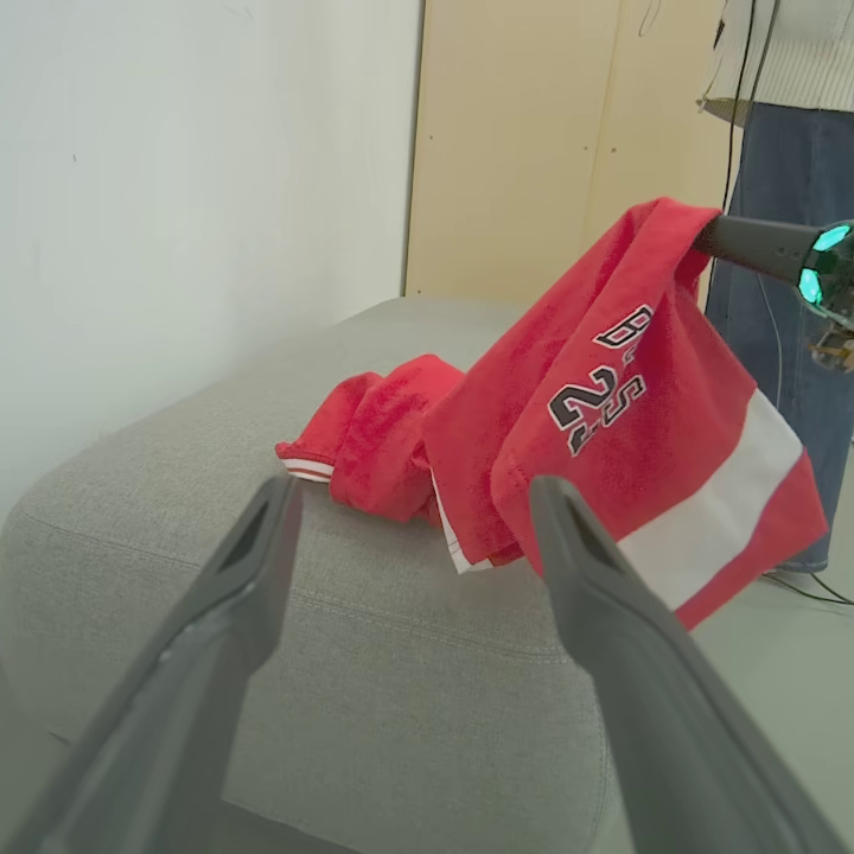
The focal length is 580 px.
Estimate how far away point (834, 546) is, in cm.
109.3
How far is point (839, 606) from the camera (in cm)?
92.9
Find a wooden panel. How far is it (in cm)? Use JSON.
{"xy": [524, 142], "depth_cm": 154.7}
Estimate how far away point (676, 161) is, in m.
1.483
